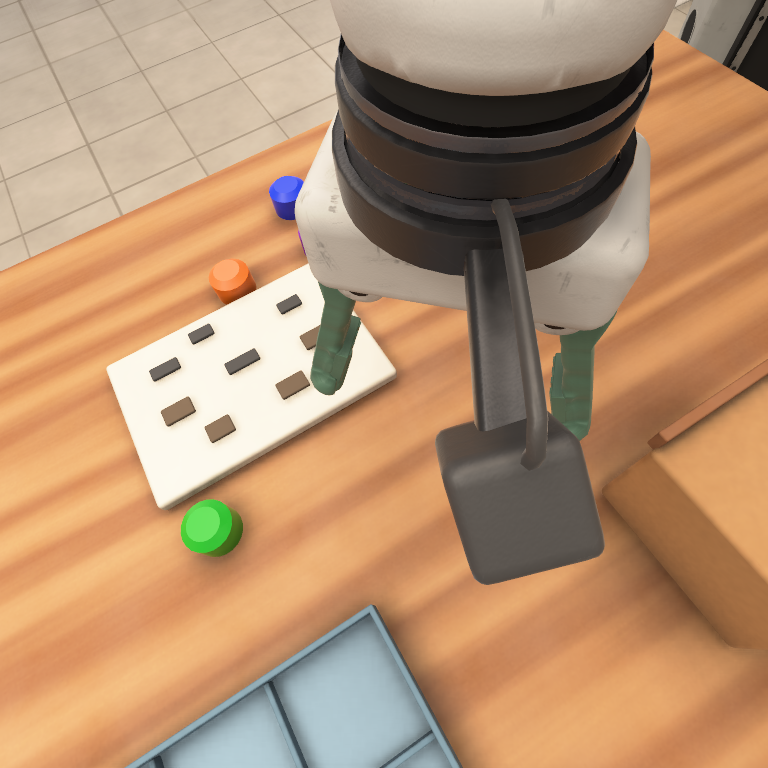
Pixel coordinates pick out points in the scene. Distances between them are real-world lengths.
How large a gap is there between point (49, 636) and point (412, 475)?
21.2 centimetres

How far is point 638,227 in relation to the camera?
0.11 metres

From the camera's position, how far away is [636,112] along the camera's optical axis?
89 millimetres

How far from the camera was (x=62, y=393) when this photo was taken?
12.69 inches

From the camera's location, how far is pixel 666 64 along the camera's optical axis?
423 mm

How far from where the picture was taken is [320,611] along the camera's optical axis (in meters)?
0.25

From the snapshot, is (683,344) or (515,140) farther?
(683,344)

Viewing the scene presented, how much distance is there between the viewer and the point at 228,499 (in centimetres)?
28.2

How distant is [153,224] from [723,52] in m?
0.75

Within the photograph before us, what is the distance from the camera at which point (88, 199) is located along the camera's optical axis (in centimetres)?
158.2

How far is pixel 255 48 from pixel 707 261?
2.11 metres

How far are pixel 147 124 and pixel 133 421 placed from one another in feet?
6.09

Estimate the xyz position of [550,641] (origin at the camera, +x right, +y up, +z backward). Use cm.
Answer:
(8.2, -12.7, -23.8)

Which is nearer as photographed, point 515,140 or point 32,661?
point 515,140

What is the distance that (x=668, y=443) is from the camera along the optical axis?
206 millimetres

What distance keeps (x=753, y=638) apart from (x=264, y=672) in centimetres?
22.4

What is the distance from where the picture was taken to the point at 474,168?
8.6cm

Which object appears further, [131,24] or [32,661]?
[131,24]

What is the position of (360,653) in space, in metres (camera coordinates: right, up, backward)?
(-0.012, -0.132, -0.236)

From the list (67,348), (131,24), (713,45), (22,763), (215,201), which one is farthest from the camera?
(131,24)

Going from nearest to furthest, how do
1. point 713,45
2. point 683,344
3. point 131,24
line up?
point 683,344 → point 713,45 → point 131,24

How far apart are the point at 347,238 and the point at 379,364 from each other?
0.596 feet

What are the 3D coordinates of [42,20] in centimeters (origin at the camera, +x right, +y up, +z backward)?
(-149.1, 158.7, -211.1)
